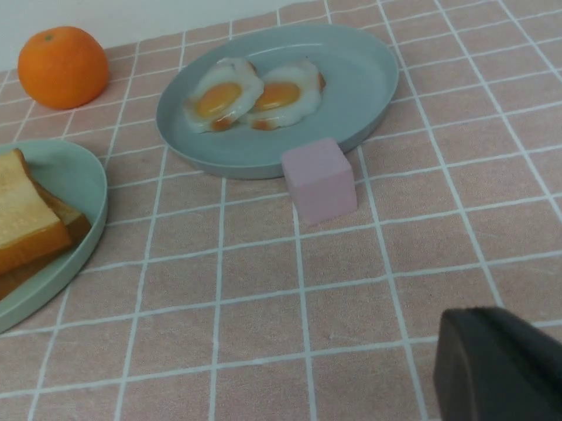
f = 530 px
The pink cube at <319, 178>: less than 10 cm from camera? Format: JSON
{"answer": false}
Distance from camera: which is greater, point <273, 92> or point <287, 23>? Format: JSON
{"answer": "point <287, 23>"}
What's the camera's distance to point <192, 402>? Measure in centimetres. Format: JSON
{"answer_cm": 25.5}
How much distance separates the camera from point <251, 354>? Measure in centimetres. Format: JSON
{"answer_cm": 26.7}
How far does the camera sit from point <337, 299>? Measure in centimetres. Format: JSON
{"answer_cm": 28.1}
